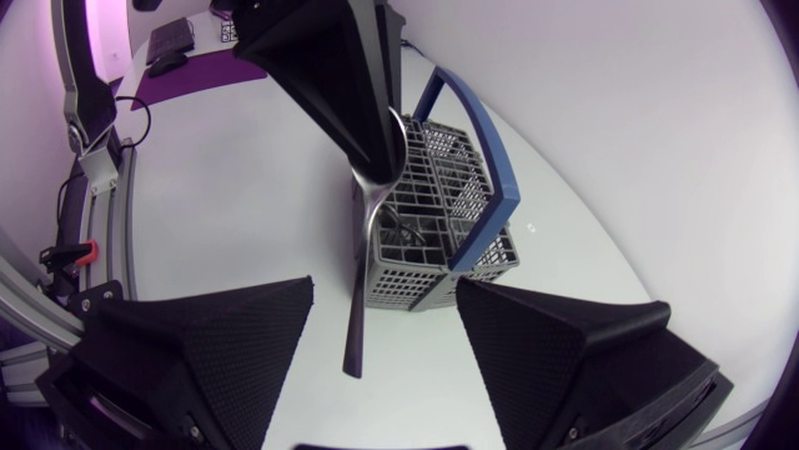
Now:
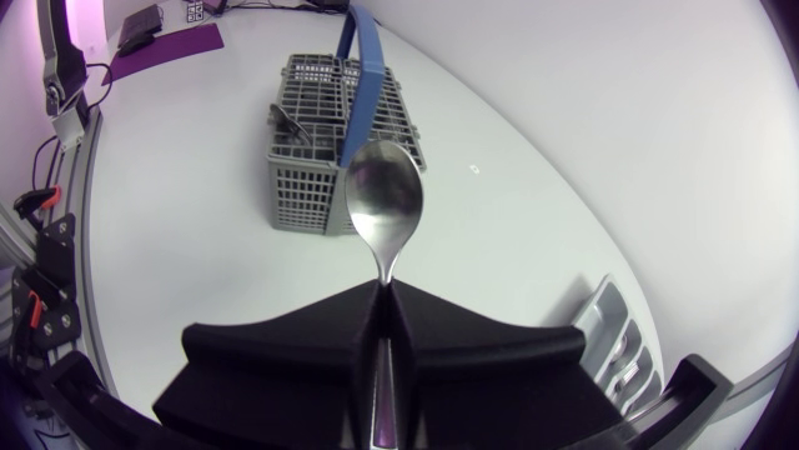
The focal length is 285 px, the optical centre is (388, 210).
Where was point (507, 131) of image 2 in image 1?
[554, 180]
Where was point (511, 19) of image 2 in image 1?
[562, 64]
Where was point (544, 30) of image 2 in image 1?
[595, 79]
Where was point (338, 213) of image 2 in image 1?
[433, 297]
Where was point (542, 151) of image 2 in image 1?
[584, 199]
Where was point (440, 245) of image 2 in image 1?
hidden
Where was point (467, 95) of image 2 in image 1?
[516, 140]
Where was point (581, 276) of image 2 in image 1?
hidden
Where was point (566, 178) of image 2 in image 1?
[605, 225]
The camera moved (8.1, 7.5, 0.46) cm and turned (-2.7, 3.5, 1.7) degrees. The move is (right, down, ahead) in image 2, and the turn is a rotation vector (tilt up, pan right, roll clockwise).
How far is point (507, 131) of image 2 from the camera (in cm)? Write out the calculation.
In image 1: (554, 180)
Lens distortion: too large to triangulate
Estimated depth ≈ 63.1 cm
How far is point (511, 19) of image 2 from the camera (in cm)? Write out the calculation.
In image 1: (562, 64)
Lens distortion: too large to triangulate
Estimated depth ≈ 54.4 cm
